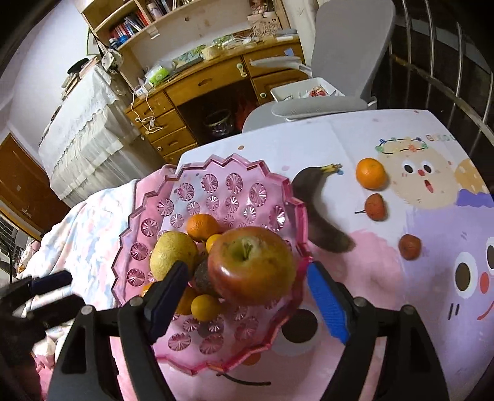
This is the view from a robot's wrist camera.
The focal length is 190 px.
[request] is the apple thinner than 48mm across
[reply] no
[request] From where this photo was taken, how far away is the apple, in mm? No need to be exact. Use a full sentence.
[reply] The distance from the camera to the apple comes out to 122mm.
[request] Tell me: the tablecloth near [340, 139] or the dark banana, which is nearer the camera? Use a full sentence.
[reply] Depth-wise, of the tablecloth and the dark banana, the nearer is the dark banana.
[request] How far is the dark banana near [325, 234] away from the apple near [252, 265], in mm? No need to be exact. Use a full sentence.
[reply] The segment joining the dark banana and the apple has a length of 120mm.
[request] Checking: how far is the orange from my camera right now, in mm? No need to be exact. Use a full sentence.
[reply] The orange appears at a camera distance of 211mm.
